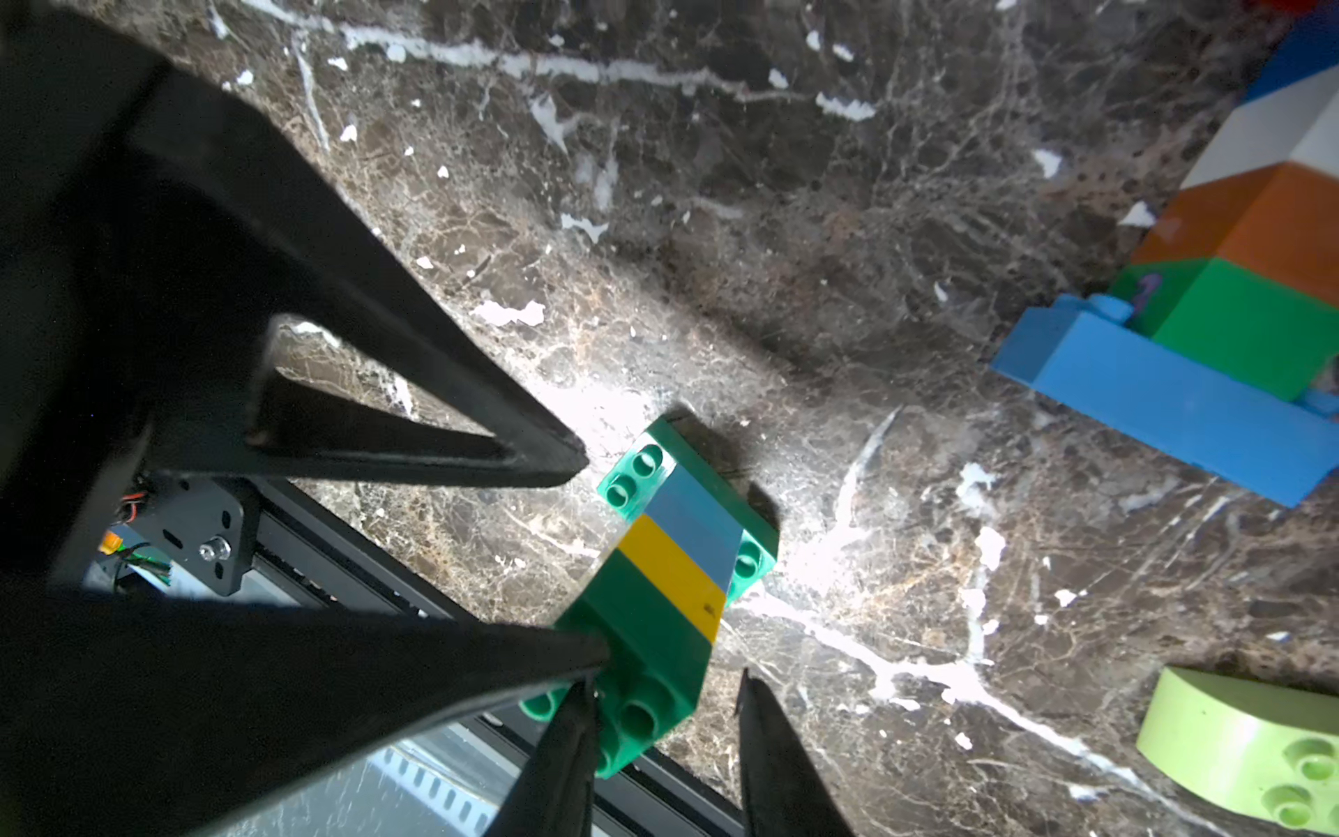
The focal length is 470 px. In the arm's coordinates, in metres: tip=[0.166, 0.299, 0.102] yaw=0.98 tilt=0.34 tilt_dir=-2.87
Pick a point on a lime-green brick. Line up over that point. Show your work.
Lime-green brick: at (1211, 289)
Spot straight below the gripper: (666, 698)
Error right in the picture: about 0.110 m
Error up in the picture: about 0.076 m
Picture right, in the arm's axes = (cos(yaw), sin(yaw)) = (cos(0.98), sin(0.98)) = (0.557, 0.830)
Picture up, in the arm's axes = (-sin(yaw), cos(yaw)) = (-0.830, 0.557)
Move = error right * picture right + error up * picture up = 0.110 * (0.557, 0.830) + 0.076 * (-0.830, 0.557) = (-0.002, 0.134) m
New position = tip + move = (0.166, 0.299) + (-0.002, 0.134) = (0.164, 0.433) m
Length of the move = sqrt((-0.002)^2 + 0.134^2) = 0.134 m
Lined up to begin with (within 0.02 m)? 0.134 >= 0.02, so no
